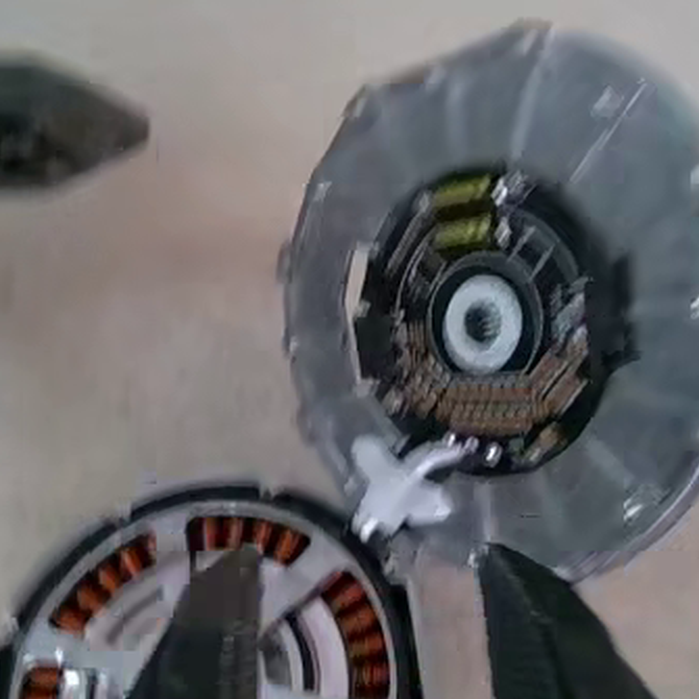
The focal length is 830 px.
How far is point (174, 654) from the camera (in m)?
0.077
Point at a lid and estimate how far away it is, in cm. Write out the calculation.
Position in the image: (520, 261)
Edge pixels: (444, 556), (601, 41)
Apparent span = √((601 − 444)² + (556 − 41)²) = 538 px
Physical span ≈ 8.7 cm
Depth = focal length × physical span ÷ apparent span = 830 × 8.7 ÷ 538 = 13.4 cm
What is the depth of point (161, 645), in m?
0.079
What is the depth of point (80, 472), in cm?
23.7
